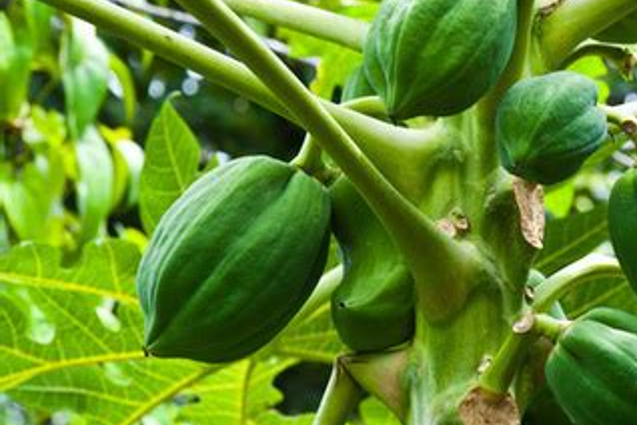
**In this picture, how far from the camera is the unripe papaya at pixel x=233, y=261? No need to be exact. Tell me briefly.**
Around 1.6m.

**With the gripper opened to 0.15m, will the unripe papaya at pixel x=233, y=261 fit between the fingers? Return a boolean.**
True

